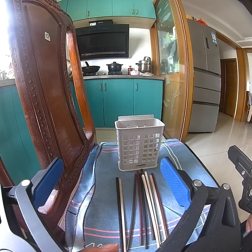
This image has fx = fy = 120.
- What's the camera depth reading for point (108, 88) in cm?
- 166 cm
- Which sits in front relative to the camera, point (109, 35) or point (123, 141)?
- point (123, 141)
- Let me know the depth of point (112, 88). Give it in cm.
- 166 cm
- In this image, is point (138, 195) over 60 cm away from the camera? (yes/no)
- no
